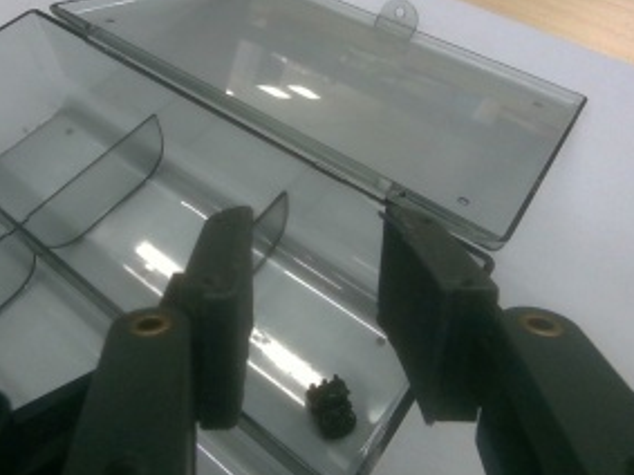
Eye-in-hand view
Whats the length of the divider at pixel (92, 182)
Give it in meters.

Roughly 0.057 m.

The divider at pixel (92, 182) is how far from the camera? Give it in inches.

The divider at pixel (92, 182) sits about 6.6 in away.

